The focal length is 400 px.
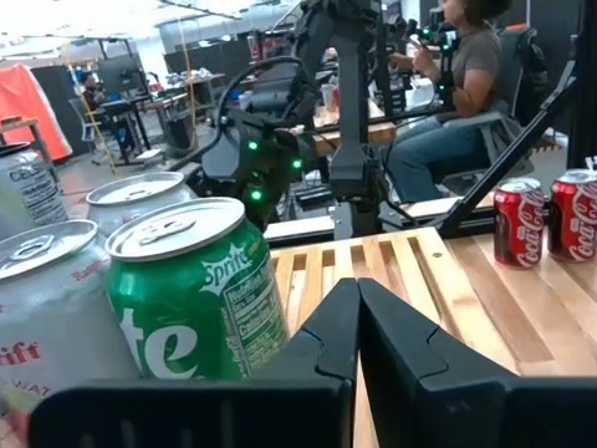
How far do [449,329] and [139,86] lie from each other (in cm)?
548.1

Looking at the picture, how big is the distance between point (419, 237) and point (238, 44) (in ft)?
17.462

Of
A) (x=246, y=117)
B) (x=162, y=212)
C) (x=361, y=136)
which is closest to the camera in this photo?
(x=162, y=212)

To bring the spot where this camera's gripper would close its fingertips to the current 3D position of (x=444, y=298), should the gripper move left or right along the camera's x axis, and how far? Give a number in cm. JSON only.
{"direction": "right", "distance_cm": 8.9}

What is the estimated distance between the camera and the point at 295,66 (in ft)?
1.672

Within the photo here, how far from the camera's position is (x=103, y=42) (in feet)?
15.889

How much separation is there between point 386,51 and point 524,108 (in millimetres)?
726

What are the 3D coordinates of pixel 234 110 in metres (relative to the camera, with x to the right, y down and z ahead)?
(-0.070, -0.126, 0.452)

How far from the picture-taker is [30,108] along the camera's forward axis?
15.373ft

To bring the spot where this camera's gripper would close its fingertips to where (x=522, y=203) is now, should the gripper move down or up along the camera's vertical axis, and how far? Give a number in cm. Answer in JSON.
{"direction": "up", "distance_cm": 4.8}

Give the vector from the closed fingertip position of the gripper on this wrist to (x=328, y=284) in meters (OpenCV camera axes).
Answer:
(0.009, 0.031, 0.229)

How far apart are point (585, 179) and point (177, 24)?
5.386 m

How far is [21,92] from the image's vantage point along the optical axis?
181.48 inches

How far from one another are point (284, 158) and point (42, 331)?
372 mm

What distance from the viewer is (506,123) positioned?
5.347 ft

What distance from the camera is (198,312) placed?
0.469ft

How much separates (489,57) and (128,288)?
1.873 metres

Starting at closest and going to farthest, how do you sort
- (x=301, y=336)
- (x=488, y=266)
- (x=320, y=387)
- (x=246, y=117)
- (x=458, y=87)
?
(x=320, y=387) < (x=301, y=336) < (x=246, y=117) < (x=488, y=266) < (x=458, y=87)

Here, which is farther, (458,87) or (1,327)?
(458,87)

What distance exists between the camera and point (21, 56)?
461.9cm

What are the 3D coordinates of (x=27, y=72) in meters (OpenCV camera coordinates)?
(-3.008, -1.684, 4.649)

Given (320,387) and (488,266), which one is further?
(488,266)

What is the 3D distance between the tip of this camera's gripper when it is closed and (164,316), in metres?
0.072

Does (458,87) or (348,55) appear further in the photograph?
(458,87)

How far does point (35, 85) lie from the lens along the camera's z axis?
15.339 feet

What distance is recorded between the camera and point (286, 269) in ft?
1.219

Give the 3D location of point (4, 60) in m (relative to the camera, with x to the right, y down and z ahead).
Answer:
(-3.209, -1.788, 4.577)
